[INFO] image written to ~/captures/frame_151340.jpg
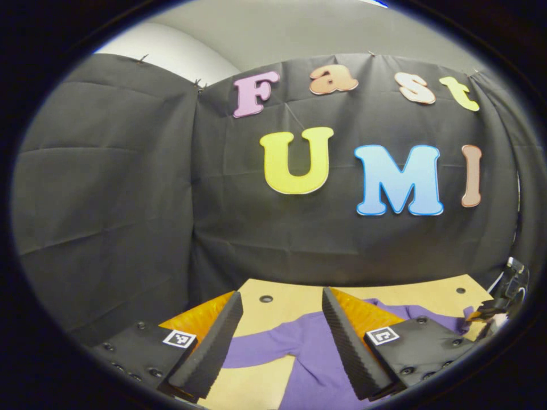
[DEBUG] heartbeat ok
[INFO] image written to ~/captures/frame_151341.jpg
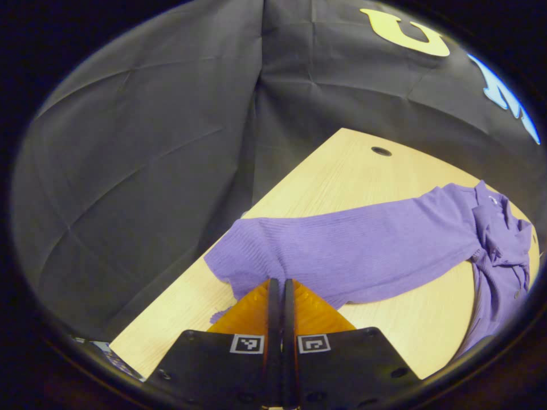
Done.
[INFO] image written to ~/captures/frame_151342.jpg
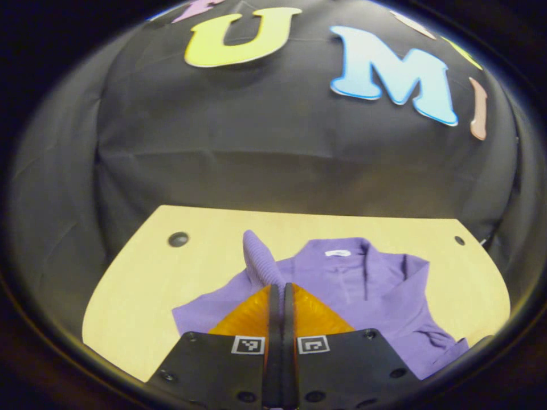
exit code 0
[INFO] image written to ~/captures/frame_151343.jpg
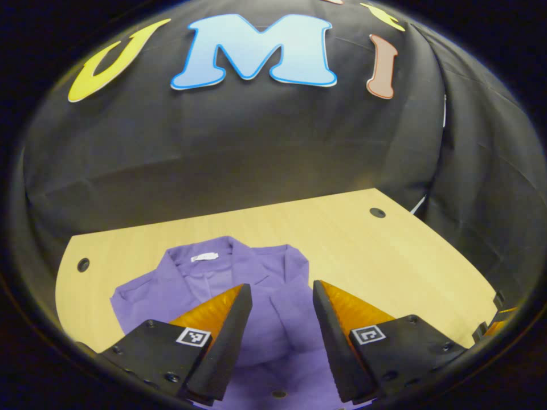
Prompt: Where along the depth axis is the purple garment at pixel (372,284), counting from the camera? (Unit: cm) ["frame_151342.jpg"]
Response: 26.8 cm

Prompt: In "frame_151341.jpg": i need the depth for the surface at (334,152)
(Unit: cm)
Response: 37.3 cm

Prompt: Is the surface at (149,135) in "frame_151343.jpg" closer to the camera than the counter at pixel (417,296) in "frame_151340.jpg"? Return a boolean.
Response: True

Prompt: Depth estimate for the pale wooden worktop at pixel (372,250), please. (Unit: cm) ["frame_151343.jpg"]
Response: 36.9 cm

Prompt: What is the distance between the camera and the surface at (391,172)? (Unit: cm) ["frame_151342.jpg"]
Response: 43.1 cm

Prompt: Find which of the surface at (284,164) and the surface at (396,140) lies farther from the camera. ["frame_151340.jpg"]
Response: The surface at (284,164)

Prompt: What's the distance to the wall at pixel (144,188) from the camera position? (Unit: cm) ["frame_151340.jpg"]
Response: 78.8 cm

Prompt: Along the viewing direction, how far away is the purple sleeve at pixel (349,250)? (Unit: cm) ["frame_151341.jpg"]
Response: 17.7 cm

